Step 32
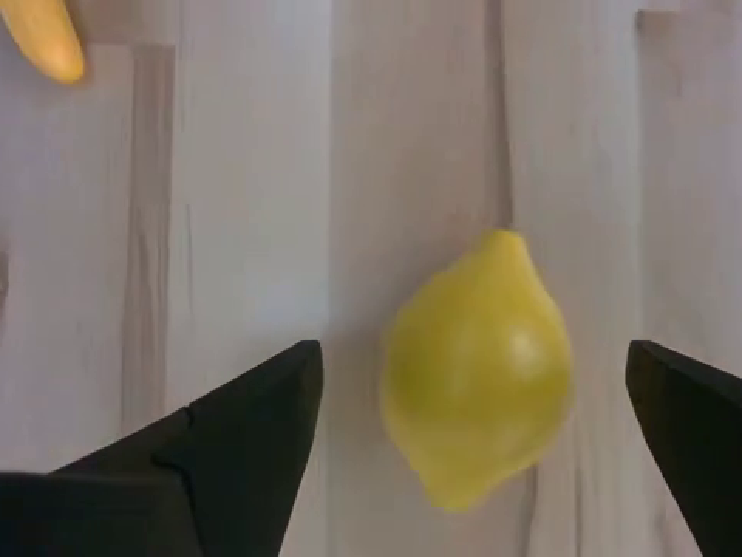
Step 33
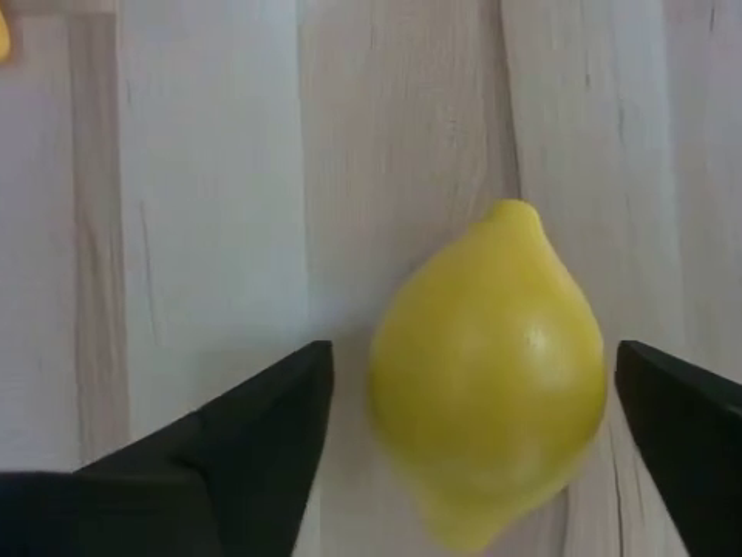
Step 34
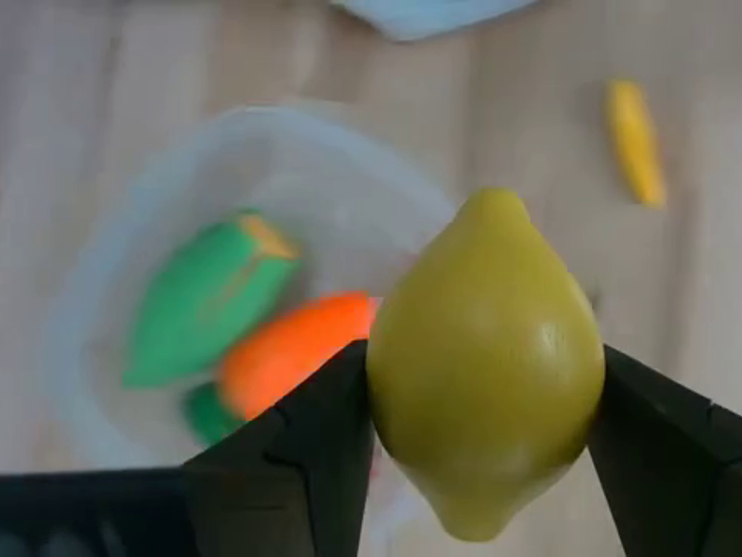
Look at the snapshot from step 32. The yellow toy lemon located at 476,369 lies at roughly 10 cm from the camera.
